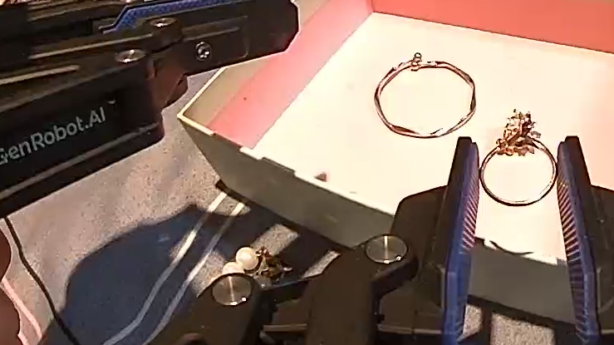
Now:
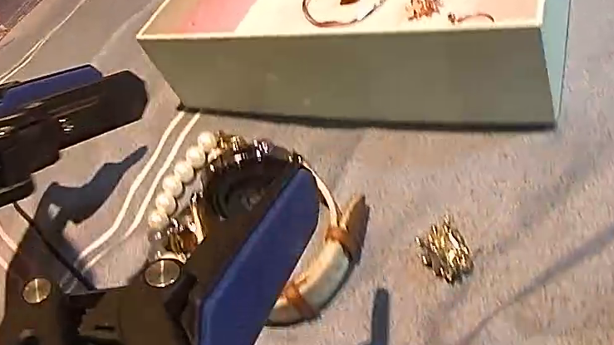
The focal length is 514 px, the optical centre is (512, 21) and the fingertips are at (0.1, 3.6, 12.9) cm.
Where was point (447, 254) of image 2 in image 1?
out of view
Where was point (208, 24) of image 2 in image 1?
[261, 92]
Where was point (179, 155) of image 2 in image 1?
[217, 255]
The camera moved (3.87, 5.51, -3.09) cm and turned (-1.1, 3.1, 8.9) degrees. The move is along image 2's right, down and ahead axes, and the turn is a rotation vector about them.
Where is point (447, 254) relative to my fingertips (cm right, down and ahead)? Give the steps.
Same point in image 1: out of view, so can't triangulate
Depth by eye ≈ 14.6 cm
Right of the camera ≈ -2.0 cm
Down from the camera ≈ 7.2 cm
Offset = (right, down, depth) − fingertips = (-2.0, 7.2, 14.6) − (0.1, 3.6, 12.9) = (-2.1, 3.6, 1.7) cm
Would the fingertips close on that exact spot? no
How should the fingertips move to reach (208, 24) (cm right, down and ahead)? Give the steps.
Same point in image 1: (261, 92)
Lens distortion: too large to triangulate
Depth by eye ≈ 25.3 cm
Right of the camera ≈ -17.2 cm
Down from the camera ≈ 0.2 cm
Offset = (right, down, depth) − fingertips = (-17.2, 0.2, 25.3) − (0.1, 3.6, 12.9) = (-17.3, -3.4, 12.4) cm
Would the fingertips close on that exact spot? no
